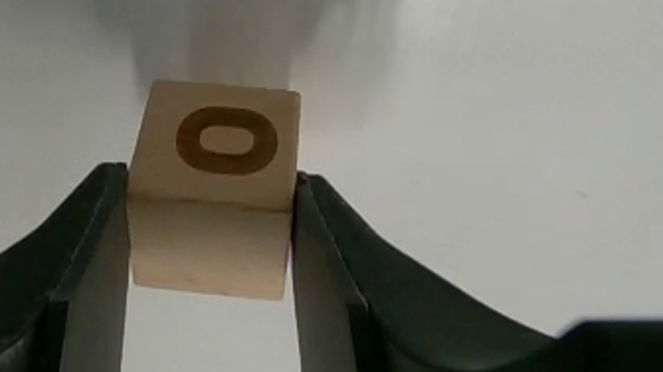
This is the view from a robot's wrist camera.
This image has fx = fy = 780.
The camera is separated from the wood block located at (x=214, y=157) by 14 cm.
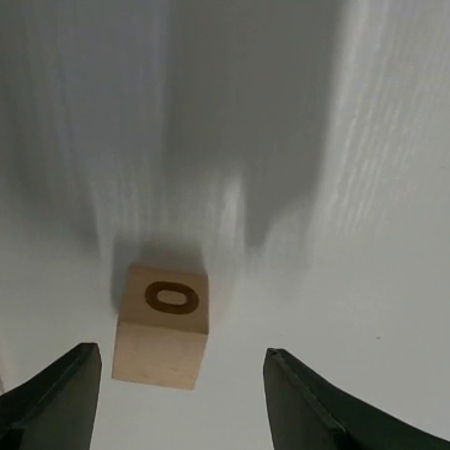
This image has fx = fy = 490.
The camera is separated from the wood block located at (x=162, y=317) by 16 cm.
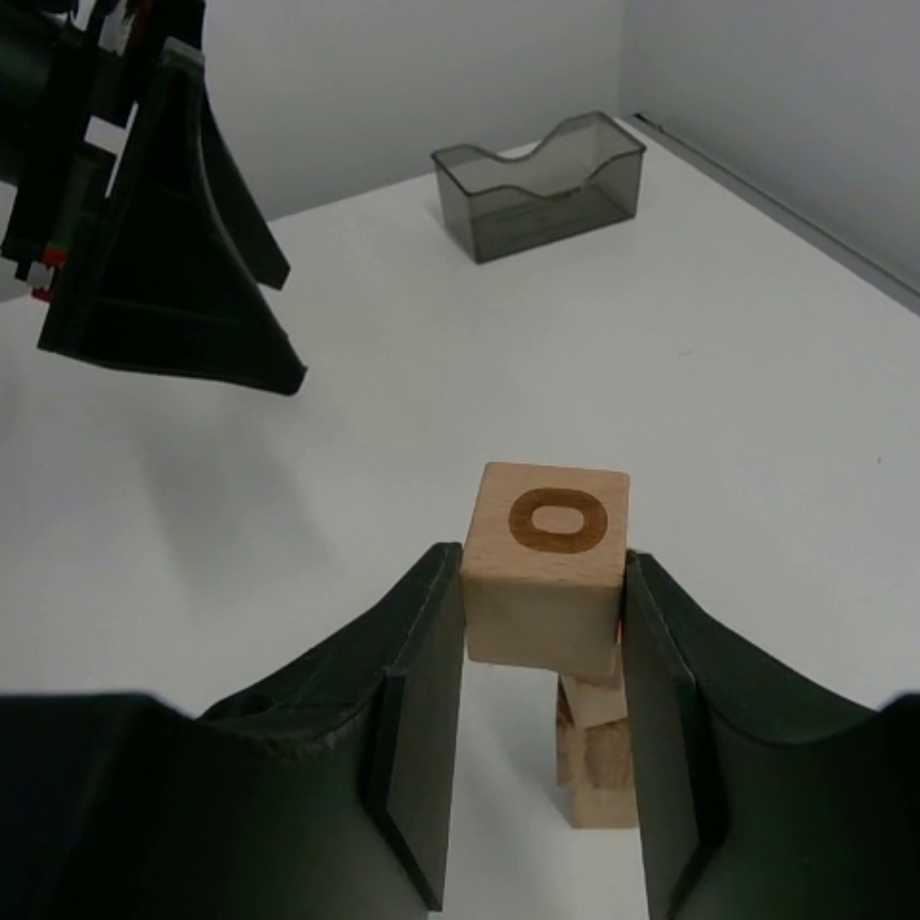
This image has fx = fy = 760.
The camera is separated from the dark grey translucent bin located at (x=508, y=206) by 58 cm.
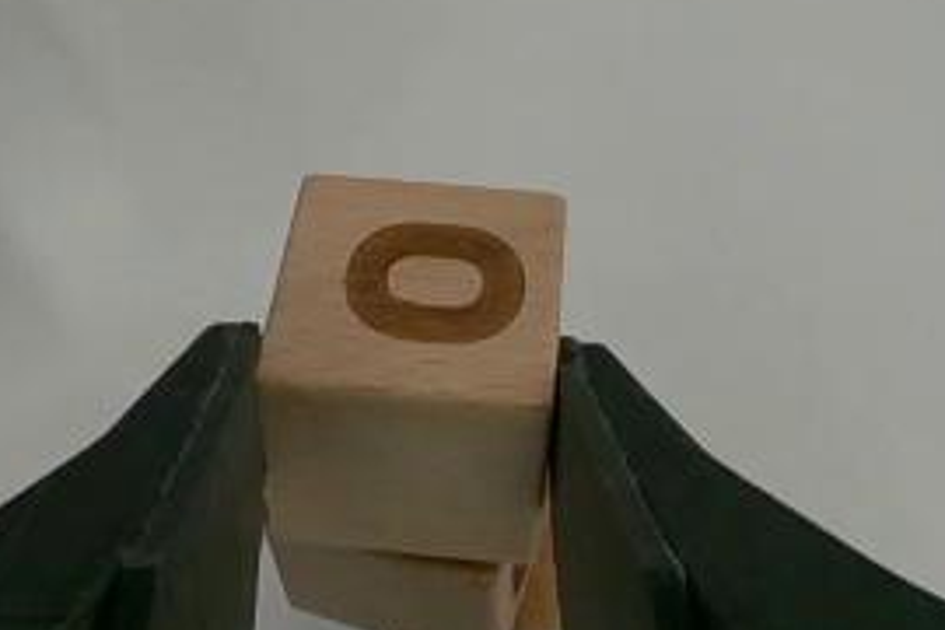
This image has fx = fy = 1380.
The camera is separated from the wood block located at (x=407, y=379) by 13 cm.
